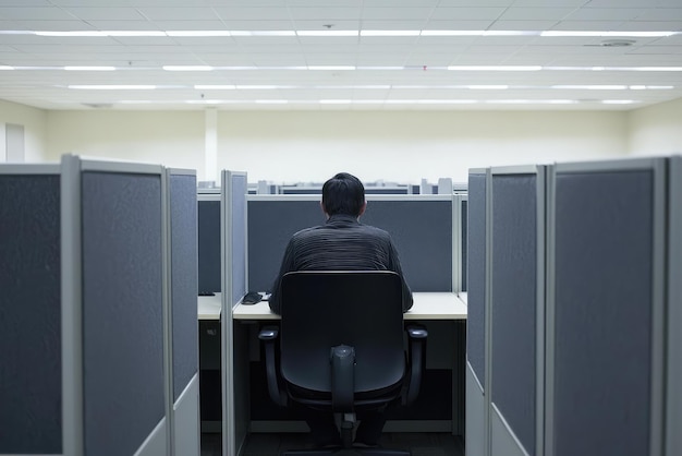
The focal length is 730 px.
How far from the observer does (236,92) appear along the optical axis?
9414 mm

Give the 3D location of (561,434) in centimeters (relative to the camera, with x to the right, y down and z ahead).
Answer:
(37, 34, 121)

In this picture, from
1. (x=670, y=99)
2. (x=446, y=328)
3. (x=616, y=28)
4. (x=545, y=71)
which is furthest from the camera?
(x=670, y=99)

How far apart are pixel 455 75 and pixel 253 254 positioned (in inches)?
225

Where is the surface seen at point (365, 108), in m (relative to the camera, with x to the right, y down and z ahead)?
(0.38, -1.85, 11.23)

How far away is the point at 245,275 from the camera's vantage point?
2.88 meters

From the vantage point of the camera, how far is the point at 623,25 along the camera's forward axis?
5664 mm

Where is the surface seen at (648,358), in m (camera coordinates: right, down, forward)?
(0.37, 0.16, 0.87)

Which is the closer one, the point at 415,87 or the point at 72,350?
the point at 72,350

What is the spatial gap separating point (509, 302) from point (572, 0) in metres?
3.92

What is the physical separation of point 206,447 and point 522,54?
205 inches

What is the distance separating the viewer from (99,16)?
534cm

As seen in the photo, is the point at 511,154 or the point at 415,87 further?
the point at 511,154

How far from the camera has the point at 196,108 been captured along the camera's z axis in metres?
11.3

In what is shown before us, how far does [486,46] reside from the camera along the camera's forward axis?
6.43 metres

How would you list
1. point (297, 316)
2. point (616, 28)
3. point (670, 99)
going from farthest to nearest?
point (670, 99)
point (616, 28)
point (297, 316)

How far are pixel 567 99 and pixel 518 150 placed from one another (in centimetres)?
141

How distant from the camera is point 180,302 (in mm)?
1763

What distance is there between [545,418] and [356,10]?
4.33m

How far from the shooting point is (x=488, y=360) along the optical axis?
5.84ft

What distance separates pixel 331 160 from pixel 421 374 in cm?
927

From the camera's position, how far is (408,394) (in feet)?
7.45
